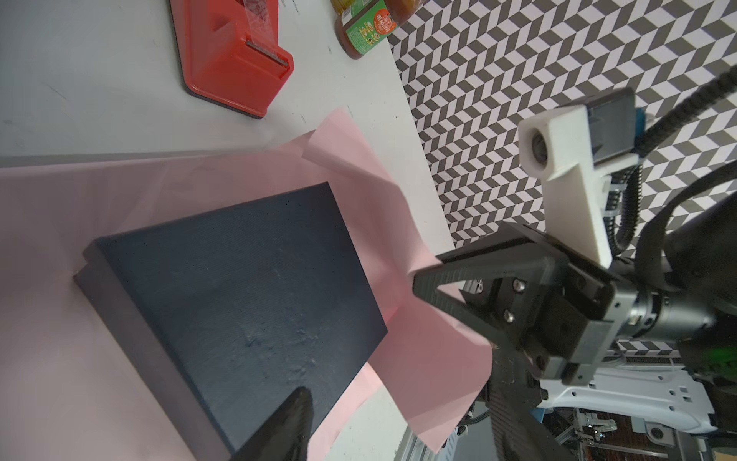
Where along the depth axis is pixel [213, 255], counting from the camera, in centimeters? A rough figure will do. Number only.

13

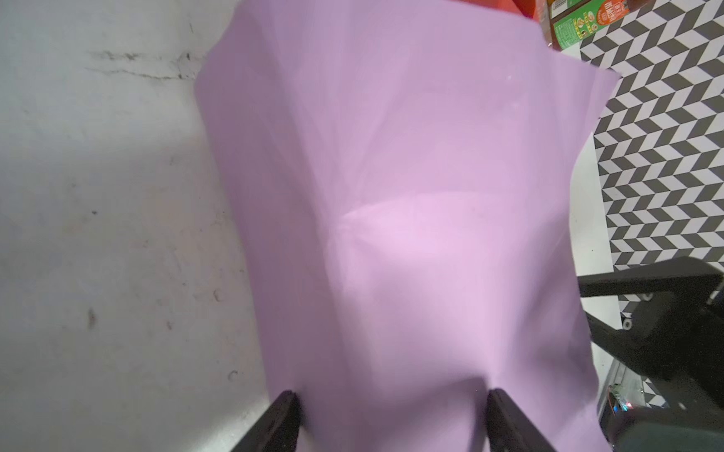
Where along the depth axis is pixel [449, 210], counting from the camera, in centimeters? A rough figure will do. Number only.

7

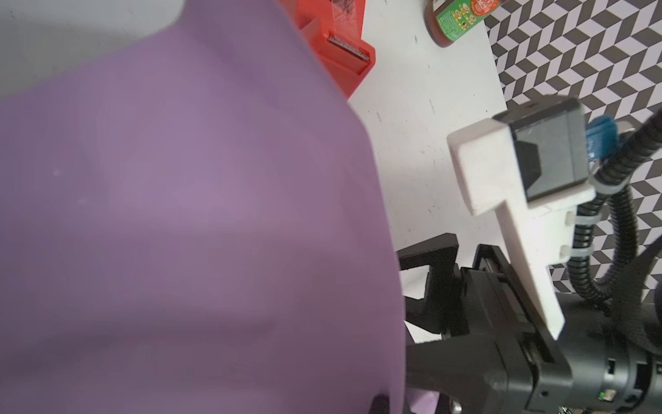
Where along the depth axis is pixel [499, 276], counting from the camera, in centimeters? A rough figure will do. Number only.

14

